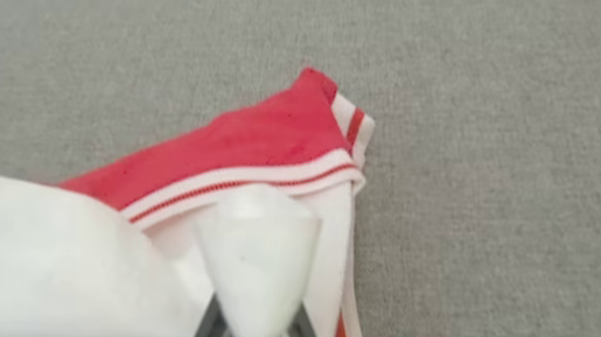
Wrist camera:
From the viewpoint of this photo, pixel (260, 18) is 28.8 cm away.
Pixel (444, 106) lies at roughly 24.2 cm from the camera.
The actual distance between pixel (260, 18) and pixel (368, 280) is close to 15.3 cm.
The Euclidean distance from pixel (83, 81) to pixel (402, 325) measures 18.2 cm.
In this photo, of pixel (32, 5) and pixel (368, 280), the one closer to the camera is pixel (368, 280).
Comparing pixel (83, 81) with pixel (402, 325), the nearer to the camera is pixel (402, 325).
